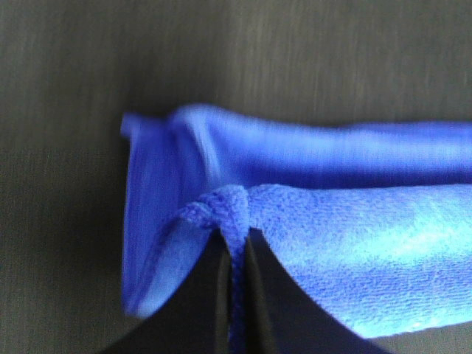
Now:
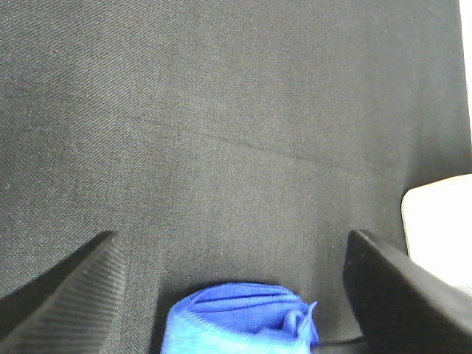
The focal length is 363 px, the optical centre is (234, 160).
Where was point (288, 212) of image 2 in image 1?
out of view
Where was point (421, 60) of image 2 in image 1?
out of view
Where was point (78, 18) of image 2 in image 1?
out of view
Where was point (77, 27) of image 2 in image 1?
out of view
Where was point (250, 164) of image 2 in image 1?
out of view
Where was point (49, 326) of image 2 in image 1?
on the gripper
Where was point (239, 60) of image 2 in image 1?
out of view
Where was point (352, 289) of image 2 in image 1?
on the gripper
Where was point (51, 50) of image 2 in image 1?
out of view
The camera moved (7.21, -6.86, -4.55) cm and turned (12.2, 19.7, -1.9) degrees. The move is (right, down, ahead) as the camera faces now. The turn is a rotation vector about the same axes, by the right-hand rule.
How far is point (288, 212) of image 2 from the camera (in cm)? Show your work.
In image 1: out of view, so can't triangulate
Depth by eye ≈ 36.9 cm
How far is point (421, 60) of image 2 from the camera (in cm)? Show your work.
In image 1: out of view, so can't triangulate
Depth by eye ≈ 58.9 cm
